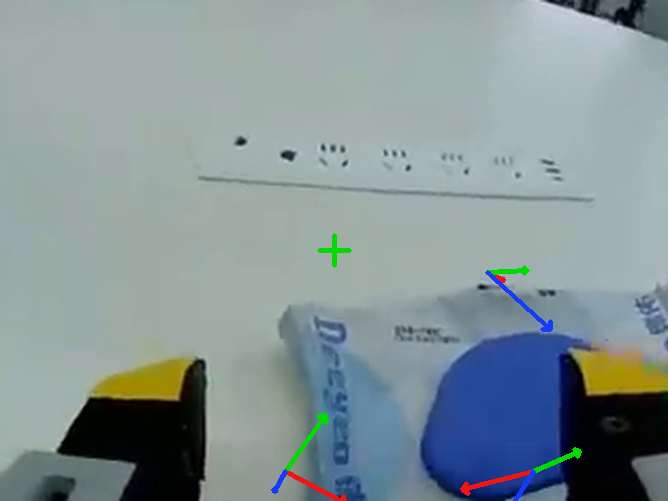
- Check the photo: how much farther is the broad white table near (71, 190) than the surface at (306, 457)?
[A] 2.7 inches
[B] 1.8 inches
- [A] 2.7 inches
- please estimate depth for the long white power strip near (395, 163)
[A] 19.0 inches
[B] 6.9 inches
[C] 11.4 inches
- [C] 11.4 inches
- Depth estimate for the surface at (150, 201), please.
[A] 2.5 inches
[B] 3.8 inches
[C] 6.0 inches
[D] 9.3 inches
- [D] 9.3 inches
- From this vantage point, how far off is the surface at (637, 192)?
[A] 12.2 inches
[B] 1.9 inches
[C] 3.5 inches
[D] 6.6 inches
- [A] 12.2 inches
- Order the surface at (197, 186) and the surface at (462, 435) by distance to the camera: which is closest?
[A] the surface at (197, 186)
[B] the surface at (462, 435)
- [B] the surface at (462, 435)
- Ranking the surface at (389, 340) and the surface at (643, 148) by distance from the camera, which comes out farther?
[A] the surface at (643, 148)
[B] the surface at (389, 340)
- [A] the surface at (643, 148)
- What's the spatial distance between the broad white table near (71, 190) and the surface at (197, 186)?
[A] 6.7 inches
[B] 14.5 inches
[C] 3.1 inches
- [C] 3.1 inches
